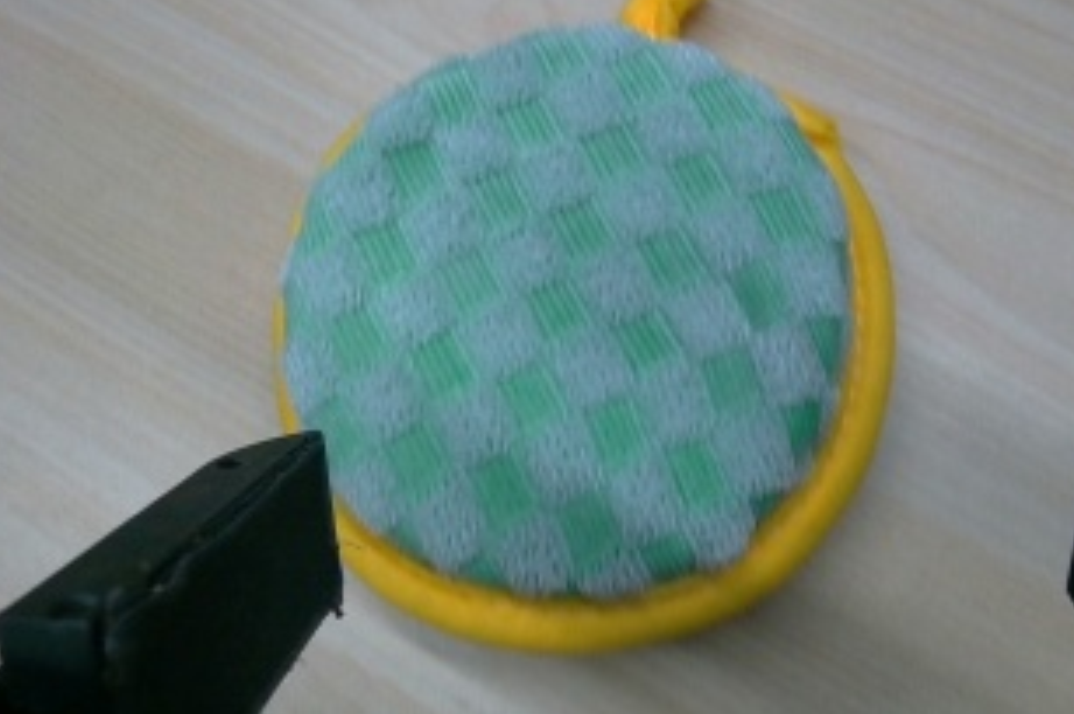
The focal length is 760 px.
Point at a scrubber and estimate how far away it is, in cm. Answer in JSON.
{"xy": [589, 320], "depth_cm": 12.9}
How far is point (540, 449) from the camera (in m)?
0.12
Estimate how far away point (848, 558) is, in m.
0.15
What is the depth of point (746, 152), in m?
0.13
